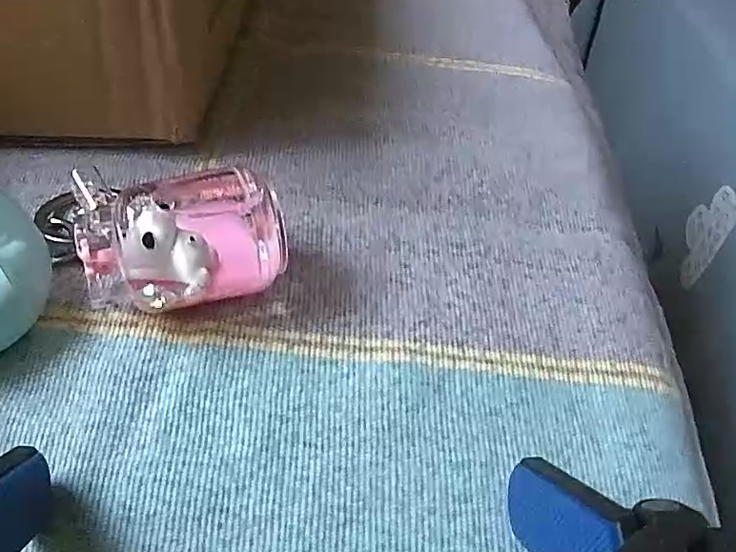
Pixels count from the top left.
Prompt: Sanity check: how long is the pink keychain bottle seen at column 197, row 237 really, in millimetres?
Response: 52 millimeters

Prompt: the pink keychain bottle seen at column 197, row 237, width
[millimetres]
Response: 33 millimeters

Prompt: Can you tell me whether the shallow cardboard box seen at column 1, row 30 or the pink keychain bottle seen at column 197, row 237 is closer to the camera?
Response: the pink keychain bottle

